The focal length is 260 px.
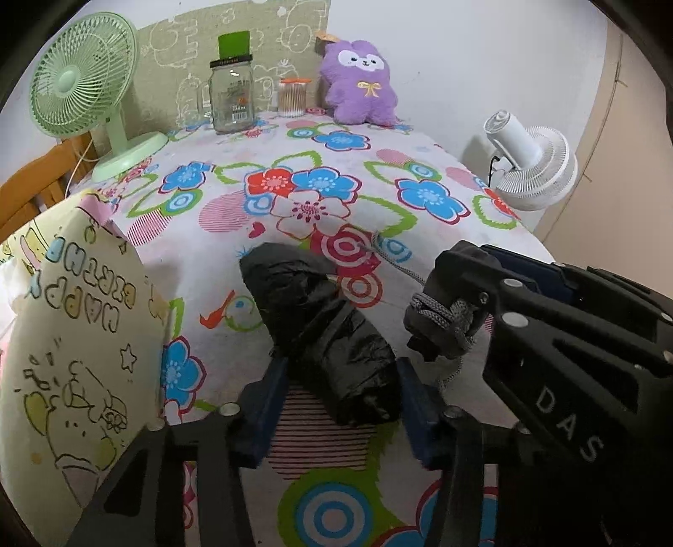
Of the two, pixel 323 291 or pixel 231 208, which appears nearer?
pixel 323 291

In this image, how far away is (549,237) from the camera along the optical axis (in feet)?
2.931

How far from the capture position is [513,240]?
0.221 meters

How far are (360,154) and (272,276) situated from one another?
0.256 m

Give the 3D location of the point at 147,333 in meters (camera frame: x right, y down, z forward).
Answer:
(-0.100, 0.020, 0.107)

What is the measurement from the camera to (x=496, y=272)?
0.278 feet

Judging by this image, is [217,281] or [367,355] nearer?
[367,355]

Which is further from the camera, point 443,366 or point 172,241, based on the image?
point 172,241

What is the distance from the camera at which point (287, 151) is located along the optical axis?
29.3cm

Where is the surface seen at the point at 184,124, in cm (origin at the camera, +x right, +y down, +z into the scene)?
(-33.8, -37.0, 39.9)

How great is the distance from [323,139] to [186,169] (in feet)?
0.642

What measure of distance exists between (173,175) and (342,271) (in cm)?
26.9

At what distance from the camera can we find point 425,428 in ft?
0.227

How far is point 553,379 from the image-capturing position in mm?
34

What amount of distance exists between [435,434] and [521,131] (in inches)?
27.40

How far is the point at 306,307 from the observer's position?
116 millimetres

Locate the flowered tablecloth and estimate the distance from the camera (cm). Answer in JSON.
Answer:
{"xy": [319, 176], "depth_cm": 25.3}

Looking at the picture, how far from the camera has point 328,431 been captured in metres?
0.114
